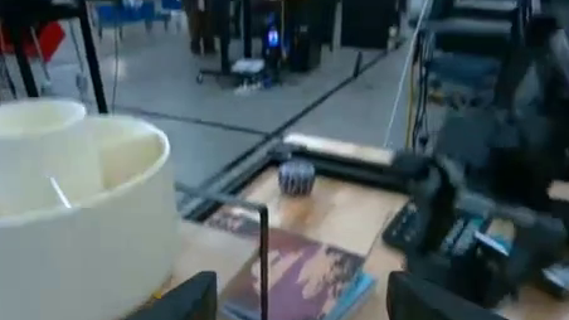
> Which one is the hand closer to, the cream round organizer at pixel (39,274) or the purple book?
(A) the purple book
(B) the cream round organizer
(B) the cream round organizer
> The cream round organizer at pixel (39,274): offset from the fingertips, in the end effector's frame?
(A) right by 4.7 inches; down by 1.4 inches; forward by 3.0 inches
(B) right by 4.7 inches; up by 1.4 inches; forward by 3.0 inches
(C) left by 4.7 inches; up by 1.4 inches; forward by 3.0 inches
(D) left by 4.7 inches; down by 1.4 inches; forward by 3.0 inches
(D) left by 4.7 inches; down by 1.4 inches; forward by 3.0 inches
